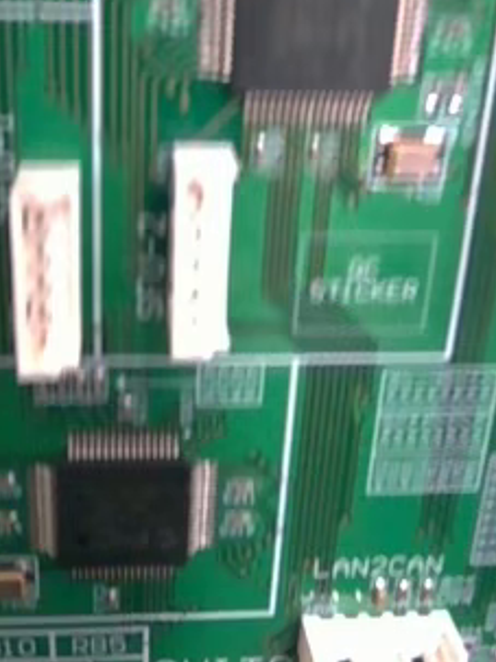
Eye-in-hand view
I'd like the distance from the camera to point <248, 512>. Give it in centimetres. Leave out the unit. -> 6.7
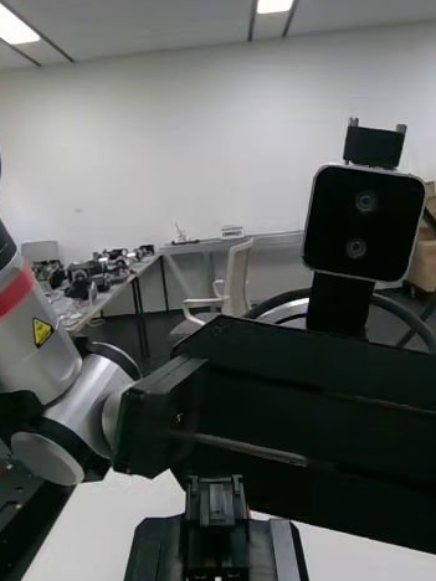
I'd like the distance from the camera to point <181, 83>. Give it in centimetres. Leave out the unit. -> 478.6
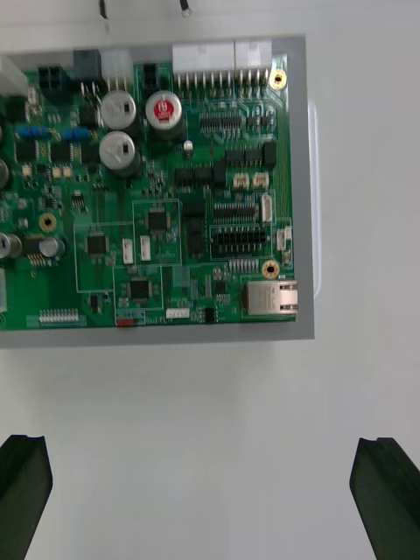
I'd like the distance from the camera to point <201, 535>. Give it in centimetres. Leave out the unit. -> 32.8
